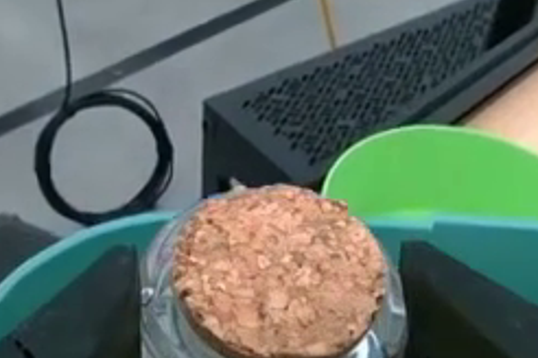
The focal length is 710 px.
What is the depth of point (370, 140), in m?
0.313
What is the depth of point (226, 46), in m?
2.022
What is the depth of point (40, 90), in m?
1.848
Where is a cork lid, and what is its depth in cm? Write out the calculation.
Position in the image: (281, 265)
Opposite edges: (210, 199), (344, 352)
Span in the image = √((344 - 210)² + (352 - 199)²) = 203 px
True span ≈ 2.9 cm
Depth = focal length × true span / span in the image = 710 × 2.9 / 203 = 10.1 cm
